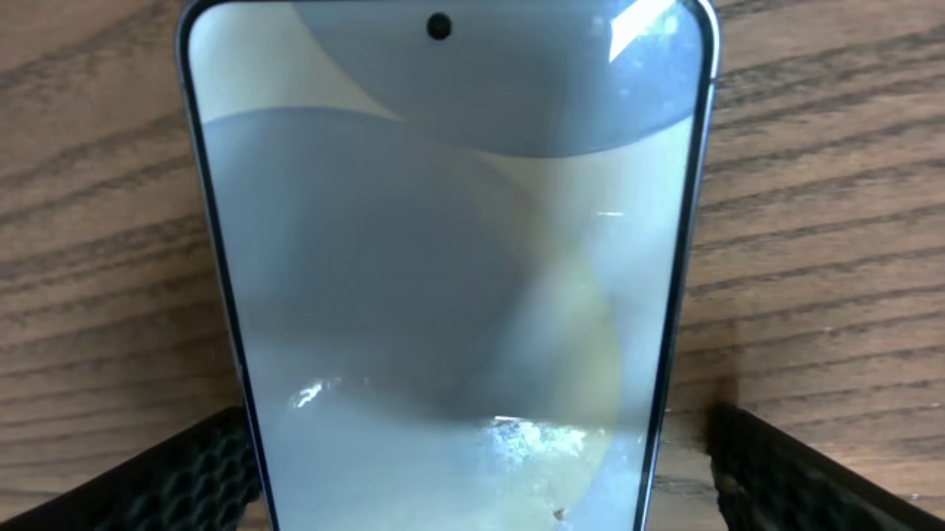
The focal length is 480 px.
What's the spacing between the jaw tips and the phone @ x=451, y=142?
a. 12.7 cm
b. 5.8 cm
b
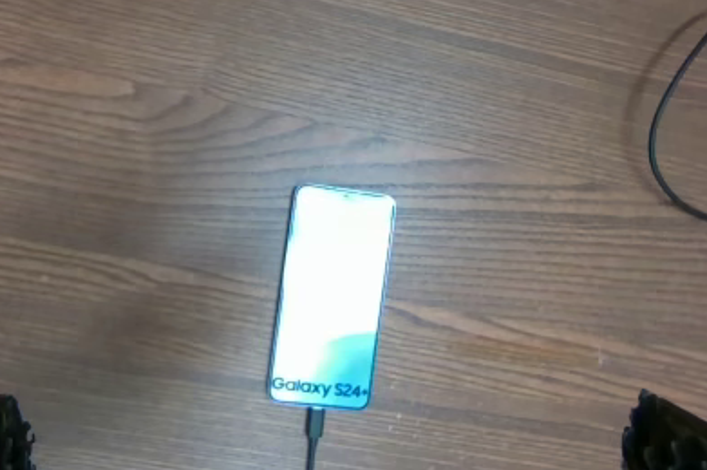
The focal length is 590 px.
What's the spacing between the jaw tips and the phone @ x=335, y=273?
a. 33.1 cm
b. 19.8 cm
a
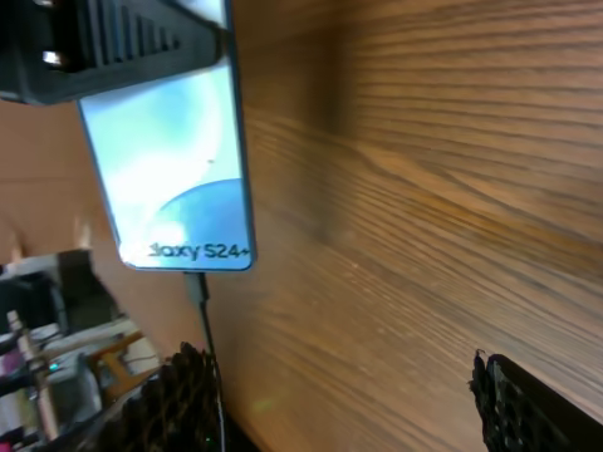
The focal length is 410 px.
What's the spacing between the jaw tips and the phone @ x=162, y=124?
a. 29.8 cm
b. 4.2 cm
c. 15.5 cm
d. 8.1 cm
c
